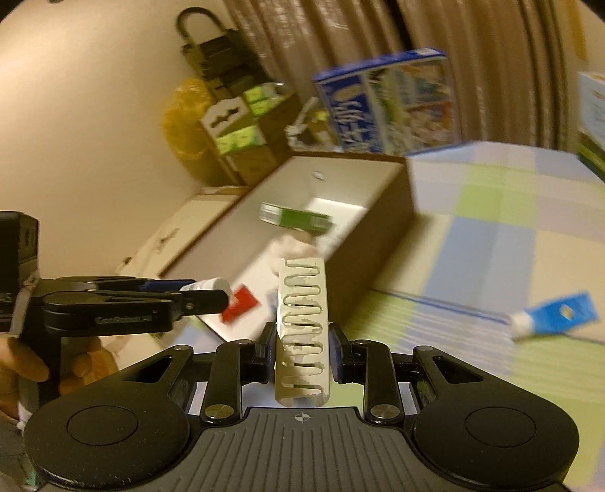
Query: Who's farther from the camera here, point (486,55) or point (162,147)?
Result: point (162,147)
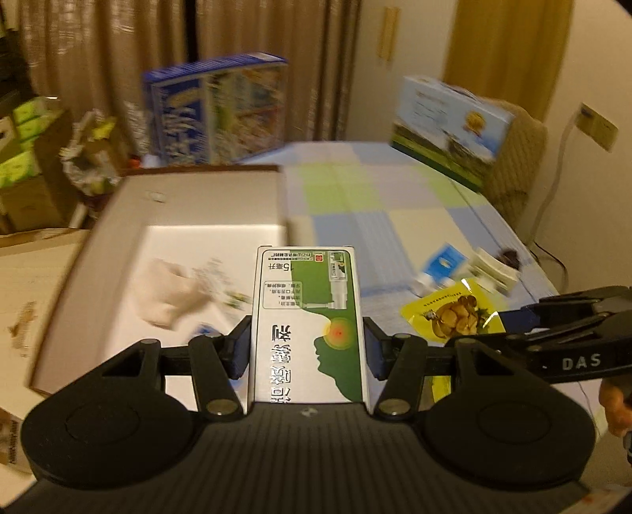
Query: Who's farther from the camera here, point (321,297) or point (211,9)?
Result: point (211,9)
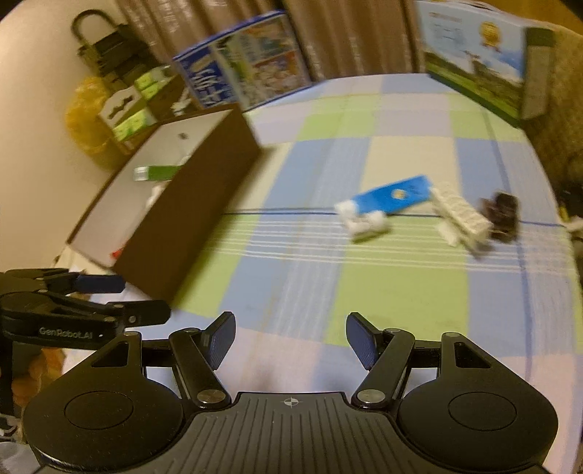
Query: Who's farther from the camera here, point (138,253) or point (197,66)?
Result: point (197,66)
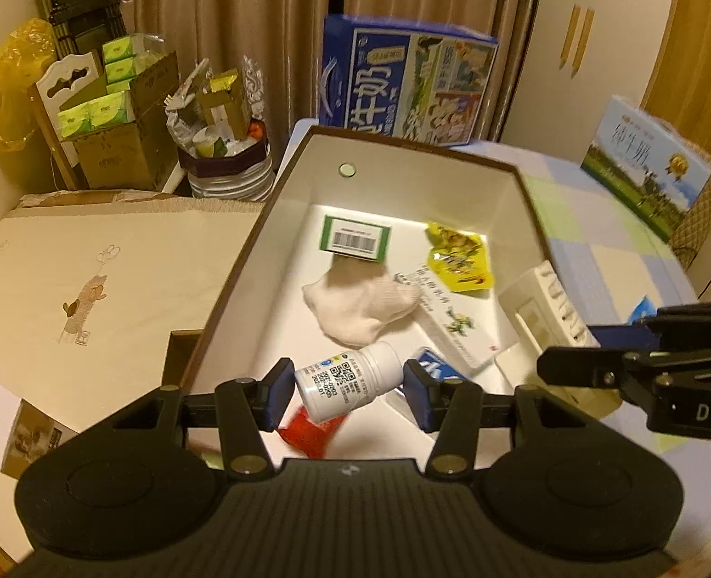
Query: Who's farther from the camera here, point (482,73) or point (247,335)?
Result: point (482,73)
